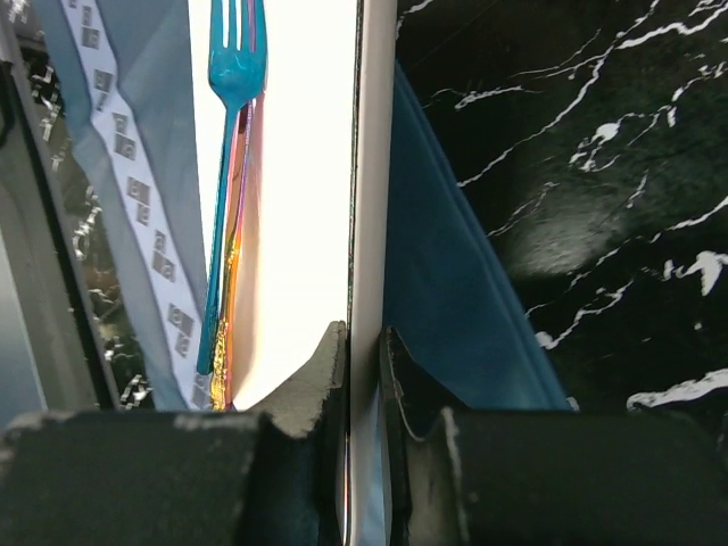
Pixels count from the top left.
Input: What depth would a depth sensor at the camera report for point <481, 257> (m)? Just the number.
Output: 0.189
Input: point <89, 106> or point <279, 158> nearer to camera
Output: point <279, 158>
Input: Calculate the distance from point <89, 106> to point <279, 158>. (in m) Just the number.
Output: 0.282
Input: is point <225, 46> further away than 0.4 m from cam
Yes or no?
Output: No
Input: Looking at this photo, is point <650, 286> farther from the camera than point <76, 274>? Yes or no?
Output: No
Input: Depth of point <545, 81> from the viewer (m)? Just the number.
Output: 0.168
